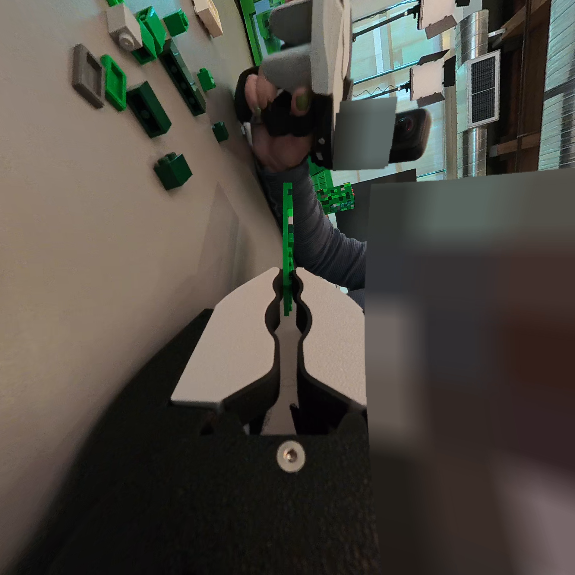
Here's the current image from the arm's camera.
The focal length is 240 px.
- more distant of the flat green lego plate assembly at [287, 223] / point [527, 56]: Point [527, 56]
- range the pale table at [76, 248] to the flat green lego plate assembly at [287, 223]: 110 mm
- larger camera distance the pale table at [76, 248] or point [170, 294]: Point [170, 294]
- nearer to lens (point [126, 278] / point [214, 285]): Point [126, 278]
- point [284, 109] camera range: 203 mm
